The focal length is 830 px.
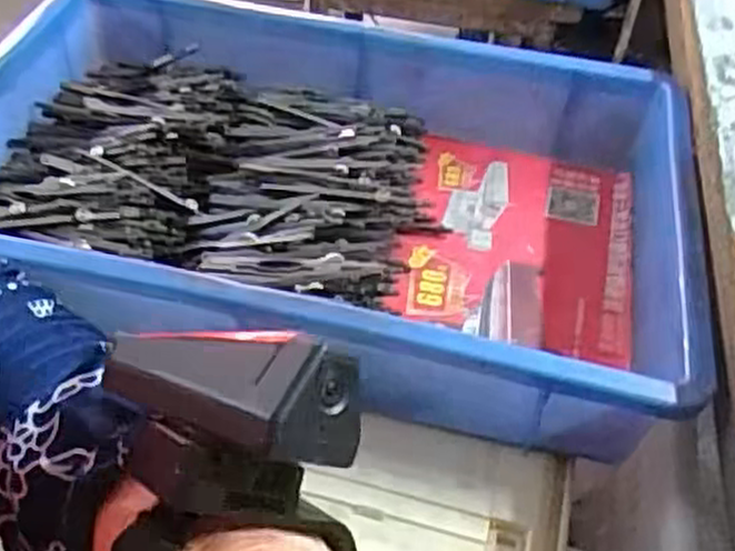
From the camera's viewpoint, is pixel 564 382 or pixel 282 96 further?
pixel 282 96

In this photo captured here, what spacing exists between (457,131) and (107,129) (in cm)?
24.5

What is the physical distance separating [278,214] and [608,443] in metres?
0.218

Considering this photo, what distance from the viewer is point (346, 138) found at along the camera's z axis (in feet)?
1.730

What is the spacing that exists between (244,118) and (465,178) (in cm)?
15.9

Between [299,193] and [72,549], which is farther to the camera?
[299,193]

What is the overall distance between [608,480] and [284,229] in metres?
0.282

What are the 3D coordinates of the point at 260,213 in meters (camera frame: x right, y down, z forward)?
(-0.061, -0.035, 0.474)

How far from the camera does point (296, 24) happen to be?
1.894ft

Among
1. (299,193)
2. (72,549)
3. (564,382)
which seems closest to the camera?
(72,549)

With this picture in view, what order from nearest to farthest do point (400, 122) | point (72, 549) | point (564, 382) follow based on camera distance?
point (72, 549), point (564, 382), point (400, 122)

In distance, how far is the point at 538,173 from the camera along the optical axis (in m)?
0.596

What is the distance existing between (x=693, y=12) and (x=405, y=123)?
0.689 feet

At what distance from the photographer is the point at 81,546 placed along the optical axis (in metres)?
0.234

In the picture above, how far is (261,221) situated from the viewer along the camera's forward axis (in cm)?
47.5

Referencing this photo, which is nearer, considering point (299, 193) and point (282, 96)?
point (299, 193)

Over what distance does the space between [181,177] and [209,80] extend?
3.92 inches

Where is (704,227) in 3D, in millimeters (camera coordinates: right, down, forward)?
(171, -24, 428)

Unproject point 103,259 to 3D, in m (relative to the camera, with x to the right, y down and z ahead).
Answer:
(-0.125, -0.007, 0.391)

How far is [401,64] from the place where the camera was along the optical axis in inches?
22.78

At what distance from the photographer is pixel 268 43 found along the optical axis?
586mm

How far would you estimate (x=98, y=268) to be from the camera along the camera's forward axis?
0.390 meters

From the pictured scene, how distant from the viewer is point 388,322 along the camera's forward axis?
37.9 cm
